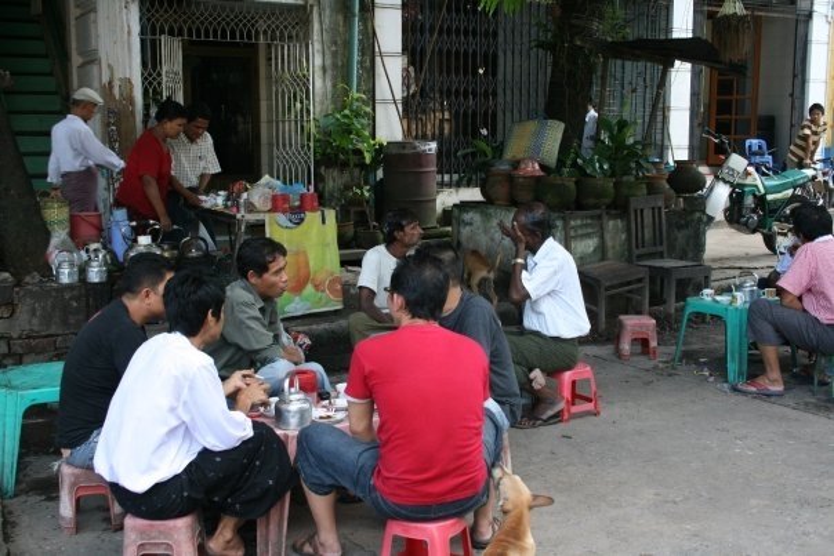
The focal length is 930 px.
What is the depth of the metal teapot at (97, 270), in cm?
582.4
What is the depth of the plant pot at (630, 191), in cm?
800.8
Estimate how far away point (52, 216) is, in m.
6.223
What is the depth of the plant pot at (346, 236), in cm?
950.0
